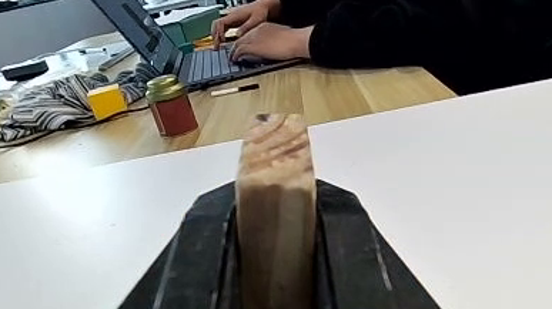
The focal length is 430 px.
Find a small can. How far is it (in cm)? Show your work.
Pixel: (167, 94)
Endpoints: (152, 111), (189, 99)
Size in pixels = √((189 - 152)² + (111 - 99)²) = 39 px
Physical size ≈ 4.9 cm
Distance = focal length × physical size / size in pixels = 430 × 4.9 / 39 = 54.0 cm
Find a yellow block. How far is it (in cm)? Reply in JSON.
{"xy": [107, 100], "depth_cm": 68.8}
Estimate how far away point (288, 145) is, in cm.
7.9
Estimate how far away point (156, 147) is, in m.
0.533
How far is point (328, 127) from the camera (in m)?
0.439
